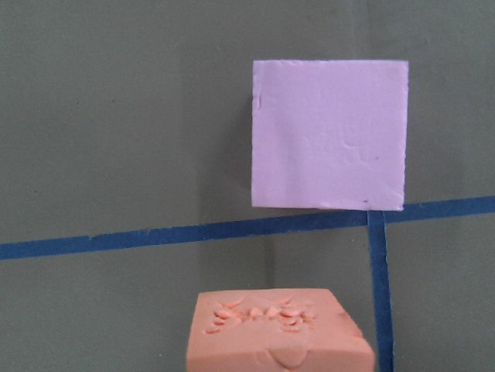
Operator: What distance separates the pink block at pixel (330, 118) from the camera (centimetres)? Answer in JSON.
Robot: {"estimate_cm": 14.4}
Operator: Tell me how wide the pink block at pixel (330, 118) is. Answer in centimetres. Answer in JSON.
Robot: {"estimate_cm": 6.1}
